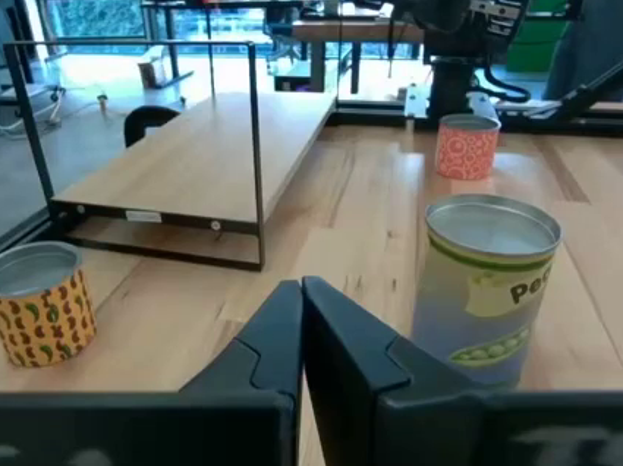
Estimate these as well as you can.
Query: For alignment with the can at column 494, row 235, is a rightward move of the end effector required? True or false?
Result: True
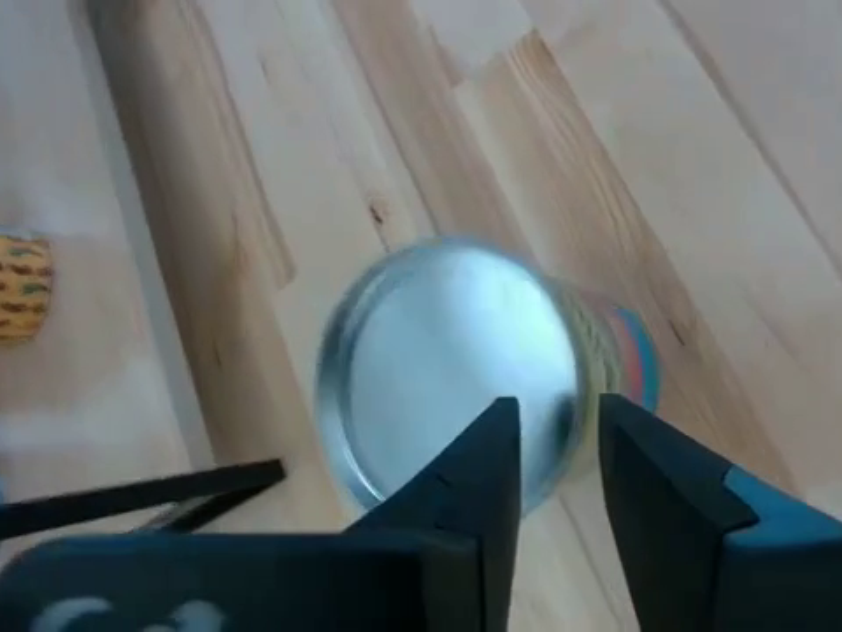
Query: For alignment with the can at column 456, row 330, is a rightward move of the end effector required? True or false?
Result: False
